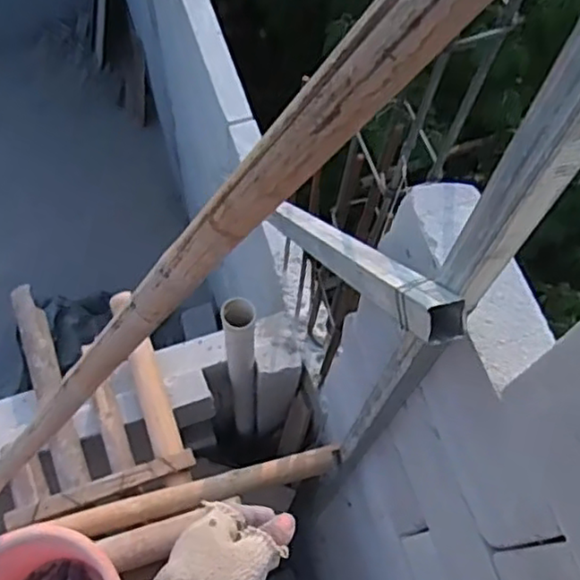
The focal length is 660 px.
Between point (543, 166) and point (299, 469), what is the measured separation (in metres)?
0.929

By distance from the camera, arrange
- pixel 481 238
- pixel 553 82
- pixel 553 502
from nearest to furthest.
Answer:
1. pixel 553 82
2. pixel 481 238
3. pixel 553 502

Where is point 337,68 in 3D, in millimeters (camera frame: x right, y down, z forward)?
(20, -94, 299)

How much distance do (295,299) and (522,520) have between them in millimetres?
950

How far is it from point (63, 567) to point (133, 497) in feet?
0.596

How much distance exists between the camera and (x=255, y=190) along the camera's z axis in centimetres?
35.9

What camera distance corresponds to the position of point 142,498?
3.971ft

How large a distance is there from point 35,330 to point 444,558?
948mm

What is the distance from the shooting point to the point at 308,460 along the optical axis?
1.239 m

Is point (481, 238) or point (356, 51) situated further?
point (481, 238)

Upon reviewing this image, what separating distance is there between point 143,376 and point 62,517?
332mm

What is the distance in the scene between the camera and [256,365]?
137.5cm

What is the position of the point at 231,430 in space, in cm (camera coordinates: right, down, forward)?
(-16.7, 39.6, 180.1)

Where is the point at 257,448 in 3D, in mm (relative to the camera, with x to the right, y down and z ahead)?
(-98, 471, 1886)

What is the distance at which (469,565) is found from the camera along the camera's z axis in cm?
80.1

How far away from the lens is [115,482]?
3.955ft

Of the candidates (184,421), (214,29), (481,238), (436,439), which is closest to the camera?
(481,238)

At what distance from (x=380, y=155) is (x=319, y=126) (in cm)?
58.8

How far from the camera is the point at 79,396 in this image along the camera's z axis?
617 millimetres

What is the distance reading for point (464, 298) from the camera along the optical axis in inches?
22.05

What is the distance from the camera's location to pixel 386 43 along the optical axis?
11.04 inches

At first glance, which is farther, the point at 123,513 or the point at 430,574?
the point at 123,513

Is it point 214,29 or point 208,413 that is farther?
point 214,29
